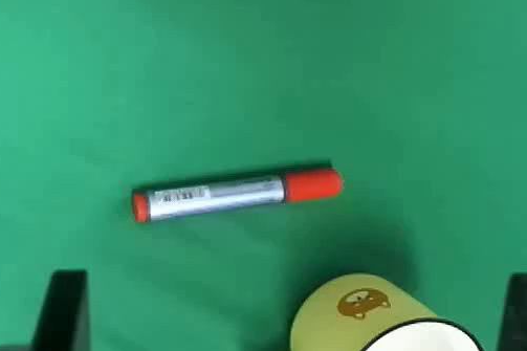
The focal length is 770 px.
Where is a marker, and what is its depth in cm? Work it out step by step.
Position in the image: (316, 182)
Opposite edges: (133, 208), (341, 180)
Size in the image = √((341 − 133)² + (208 − 180)²) = 210 px
True size ≈ 12.9 cm
Distance = focal length × true size / size in the image = 770 × 12.9 / 210 = 47.3 cm
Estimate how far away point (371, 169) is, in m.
0.487
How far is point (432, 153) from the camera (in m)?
0.493
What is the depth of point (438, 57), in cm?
47.3
